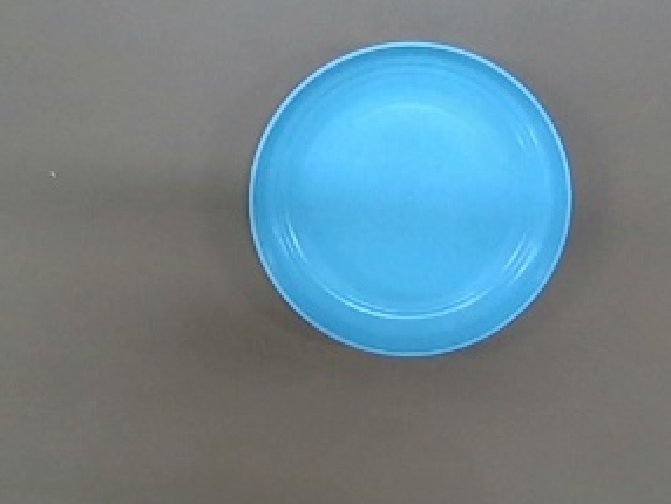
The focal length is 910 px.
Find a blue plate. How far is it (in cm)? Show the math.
Pixel: (409, 172)
Edges: (249, 199), (571, 199)
Span in the image = 571 - 249 = 322 px
Physical span ≈ 19.7 cm
Distance = focal length * physical span / span in the image = 910 * 19.7 / 322 = 55.7 cm
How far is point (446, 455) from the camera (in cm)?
61.3
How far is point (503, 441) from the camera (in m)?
0.61
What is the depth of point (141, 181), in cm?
57.6
